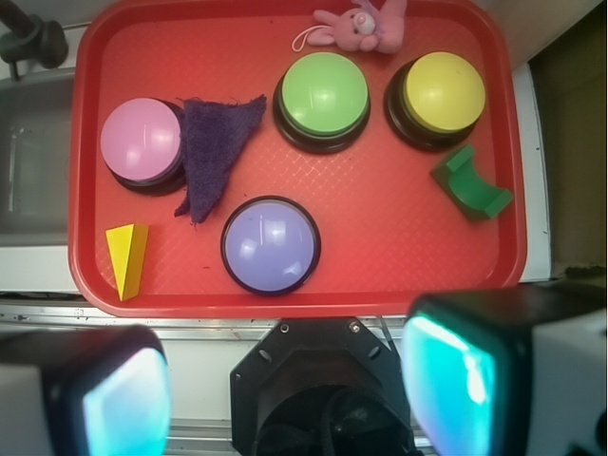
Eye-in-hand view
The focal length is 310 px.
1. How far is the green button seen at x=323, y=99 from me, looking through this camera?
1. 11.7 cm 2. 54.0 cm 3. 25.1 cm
3
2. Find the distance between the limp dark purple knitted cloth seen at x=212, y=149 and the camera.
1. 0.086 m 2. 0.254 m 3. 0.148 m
2
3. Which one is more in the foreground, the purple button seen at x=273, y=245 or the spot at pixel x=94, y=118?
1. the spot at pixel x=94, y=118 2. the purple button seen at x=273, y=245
2
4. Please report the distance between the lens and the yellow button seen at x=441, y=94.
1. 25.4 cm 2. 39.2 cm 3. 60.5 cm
1
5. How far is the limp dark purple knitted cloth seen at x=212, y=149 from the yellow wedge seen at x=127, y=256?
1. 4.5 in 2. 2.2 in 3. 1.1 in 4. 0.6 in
1
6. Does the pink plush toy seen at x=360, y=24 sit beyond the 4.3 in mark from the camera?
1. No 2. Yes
2
